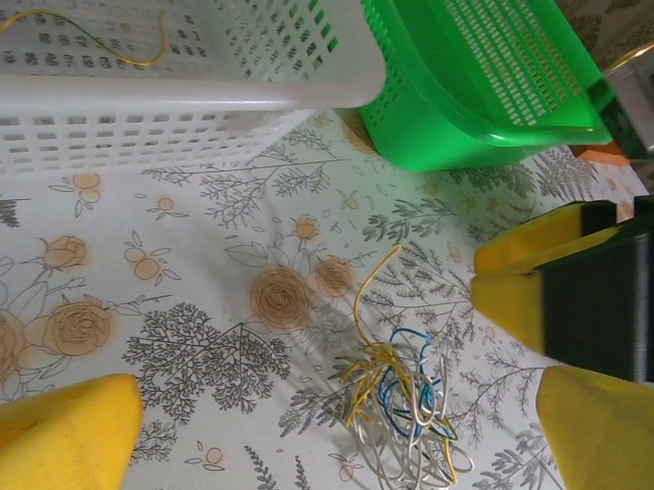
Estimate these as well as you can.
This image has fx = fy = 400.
(1) Lateral shift needed to align the end effector with the white basket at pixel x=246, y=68 (centimetres)? A rough figure will do. Count right as positive.
Solution: -6
(2) How far does the white basket lie from the point of view of this shot (centimetres)? A rough figure will do.
Solution: 28
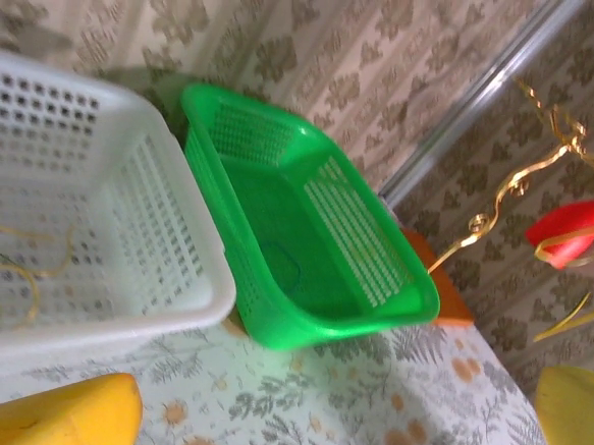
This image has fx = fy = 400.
(3) Lateral shift needed to align the end effector with the white basket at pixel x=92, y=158 (centimetres)? A rough figure will do. Use signs: + is right.
Solution: -24
(4) How far does the white basket lie from the point of view of this shot (centimetres)? A rough figure will do.
Solution: 39
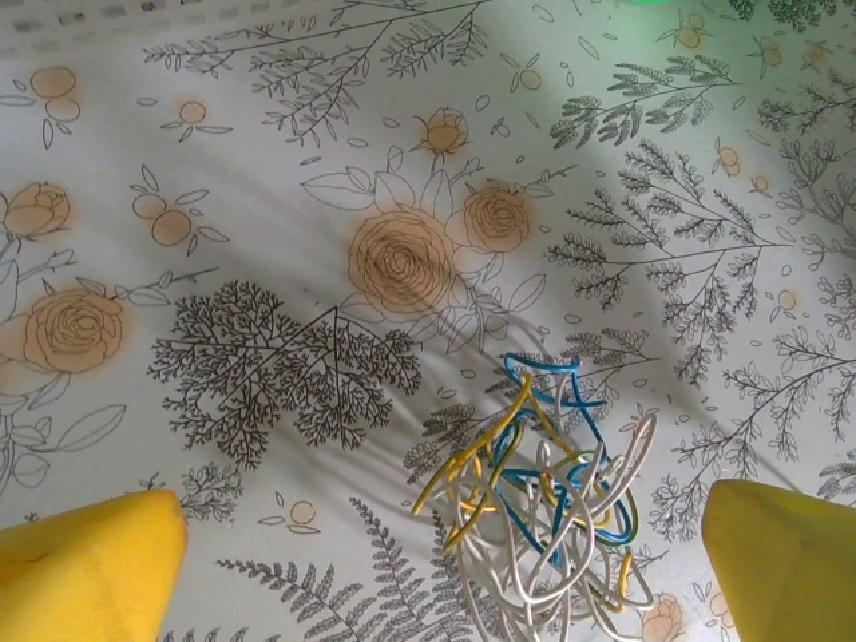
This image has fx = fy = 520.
(5) Lateral shift needed to align the end effector with the white basket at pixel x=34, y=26 (centimetres)? A rough figure will do. Use signs: + is right.
Solution: -13
(6) How far does the white basket lie from the point of view of this shot (centimetres)? A rough figure will do.
Solution: 17
